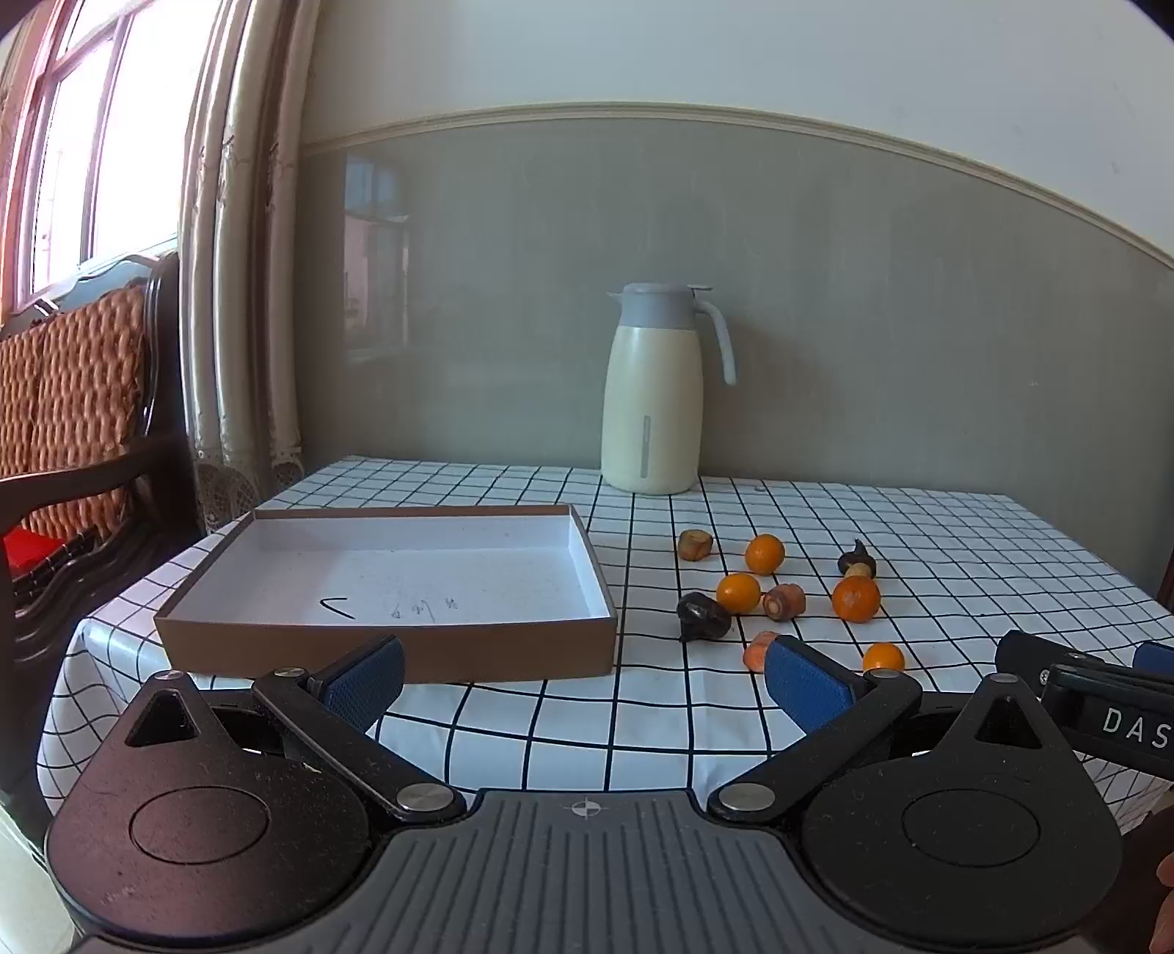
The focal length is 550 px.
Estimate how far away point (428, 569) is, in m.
0.477
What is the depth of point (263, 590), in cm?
41.4
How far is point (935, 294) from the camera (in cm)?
67.2
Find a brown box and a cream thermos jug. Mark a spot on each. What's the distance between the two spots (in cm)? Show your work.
Brown box: at (486, 594), depth ≈ 44.0 cm
Cream thermos jug: at (650, 448), depth ≈ 67.2 cm
Gap across the image ≈ 21.5 cm
Depth gap = 67.2 - 44.0 = 23.2 cm
Straight-line distance = sqrt(gap across the image^2 + depth gap^2) = sqrt(21.5^2 + 23.2^2) = 31.6 cm
